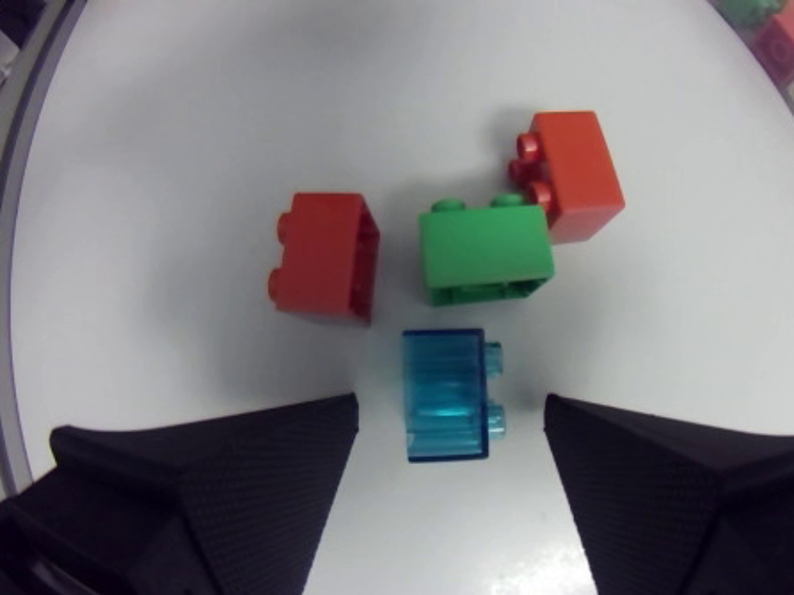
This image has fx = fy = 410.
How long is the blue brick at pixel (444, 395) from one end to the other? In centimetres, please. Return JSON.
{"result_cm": 3.2}
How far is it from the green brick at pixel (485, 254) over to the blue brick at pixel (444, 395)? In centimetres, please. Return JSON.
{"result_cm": 3.5}
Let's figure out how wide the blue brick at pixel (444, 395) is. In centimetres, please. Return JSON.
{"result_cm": 2.0}
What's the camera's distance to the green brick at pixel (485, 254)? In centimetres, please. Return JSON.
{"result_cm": 9.6}
